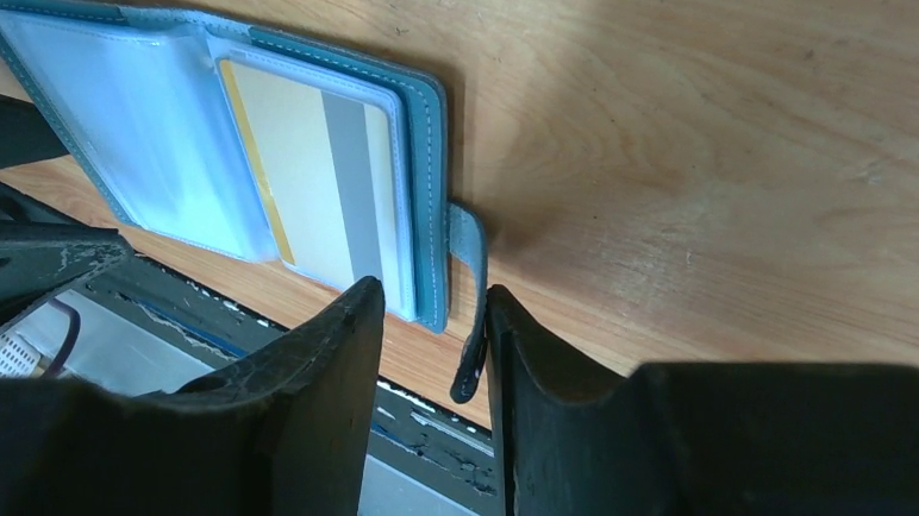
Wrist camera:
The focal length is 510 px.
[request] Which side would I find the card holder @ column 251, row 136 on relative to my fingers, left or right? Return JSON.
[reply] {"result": "left"}
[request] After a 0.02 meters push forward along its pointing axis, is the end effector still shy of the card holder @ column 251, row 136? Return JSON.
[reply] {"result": true}
